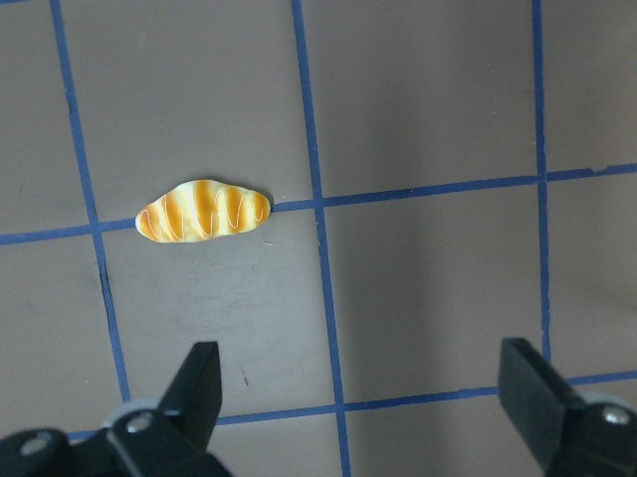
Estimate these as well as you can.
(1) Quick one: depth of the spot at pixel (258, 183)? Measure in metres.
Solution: That's 0.480 metres.
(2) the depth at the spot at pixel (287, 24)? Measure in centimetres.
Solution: I'd say 45.5 centimetres.
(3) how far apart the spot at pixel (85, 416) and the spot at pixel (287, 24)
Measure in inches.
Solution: Approximately 18.7 inches.
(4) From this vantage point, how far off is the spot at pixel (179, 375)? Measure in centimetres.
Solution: 12.0 centimetres or so.
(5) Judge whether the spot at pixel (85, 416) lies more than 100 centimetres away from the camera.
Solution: no
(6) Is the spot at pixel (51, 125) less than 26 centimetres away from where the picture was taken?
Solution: no
